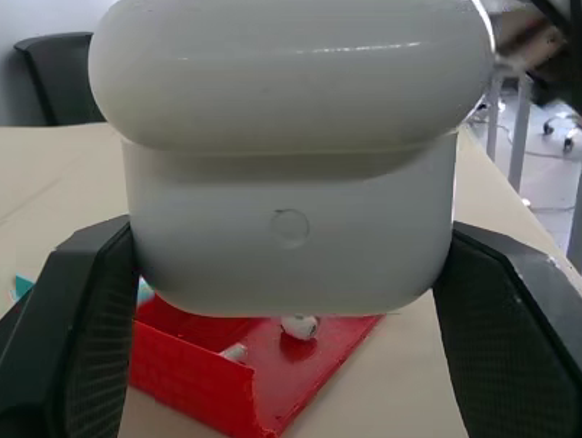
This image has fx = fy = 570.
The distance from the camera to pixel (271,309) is 9.2cm.
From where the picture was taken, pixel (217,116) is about 7.5cm away.
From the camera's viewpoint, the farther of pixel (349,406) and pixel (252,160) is pixel (349,406).
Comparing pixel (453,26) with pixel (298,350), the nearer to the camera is pixel (453,26).
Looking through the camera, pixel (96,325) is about 7.0cm away.
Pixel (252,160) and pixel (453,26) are 3.2cm apart.
